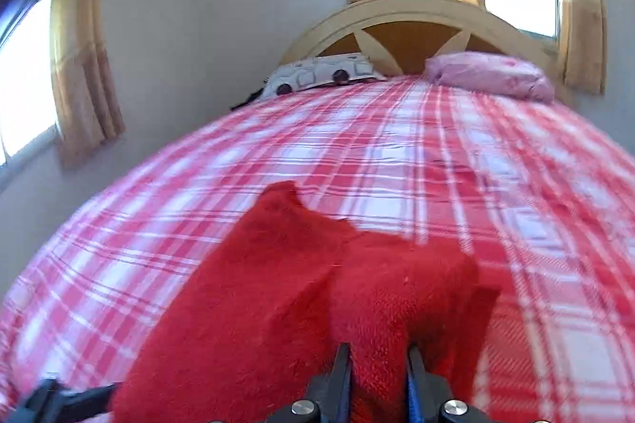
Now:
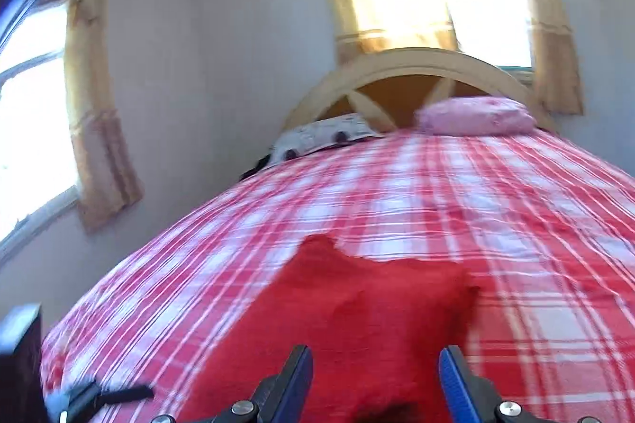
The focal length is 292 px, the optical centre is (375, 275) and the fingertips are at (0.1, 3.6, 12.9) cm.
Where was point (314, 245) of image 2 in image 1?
[276, 196]
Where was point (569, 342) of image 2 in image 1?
[599, 386]
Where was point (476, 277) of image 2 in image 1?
[490, 269]
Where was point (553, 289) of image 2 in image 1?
[582, 304]
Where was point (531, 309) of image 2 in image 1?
[558, 331]
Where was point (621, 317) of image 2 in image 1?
out of view
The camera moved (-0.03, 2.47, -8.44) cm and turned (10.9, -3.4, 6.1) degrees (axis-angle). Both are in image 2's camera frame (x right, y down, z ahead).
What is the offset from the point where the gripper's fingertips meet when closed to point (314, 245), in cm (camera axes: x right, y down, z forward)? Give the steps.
Same point in image 1: (276, 196)
Lens distortion: too large to triangulate
Estimated depth ~ 33.8 cm
Right of the camera = (x - centre x) * depth / focal length = (314 - 375) * 33.8 / 292 = -7.1 cm
Down from the camera = (y - centre y) * depth / focal length = (245 - 275) * 33.8 / 292 = -3.5 cm
Offset = (right, down, depth) - fingertips = (-7.1, -3.5, 33.8) - (0.1, 3.6, 12.9) = (-7.2, -7.1, 20.9) cm
Between the fingers? no
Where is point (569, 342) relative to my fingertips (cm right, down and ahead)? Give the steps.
Same point in image 1: (599, 386)
Lens distortion: too large to triangulate
Estimated depth ~ 19.9 cm
Right of the camera ~ 16.2 cm
Down from the camera ~ 5.6 cm
Offset = (right, down, depth) - fingertips = (16.2, 5.6, 19.9) - (0.1, 3.6, 12.9) = (16.1, 2.0, 7.0) cm
Between the fingers? no
